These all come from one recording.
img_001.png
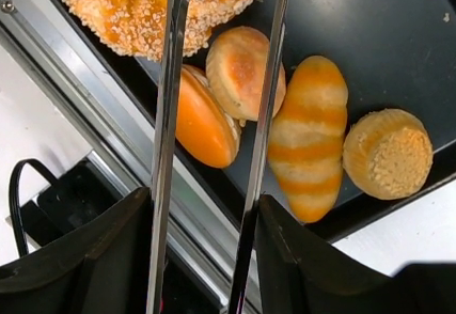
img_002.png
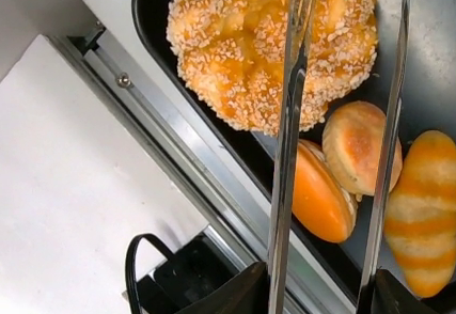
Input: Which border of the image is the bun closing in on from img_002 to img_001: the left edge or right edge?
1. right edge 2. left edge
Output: 2. left edge
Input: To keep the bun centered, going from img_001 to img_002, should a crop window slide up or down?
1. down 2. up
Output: 1. down
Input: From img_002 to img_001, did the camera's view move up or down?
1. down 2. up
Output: 1. down
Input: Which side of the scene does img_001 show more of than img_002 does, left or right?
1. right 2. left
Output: 1. right
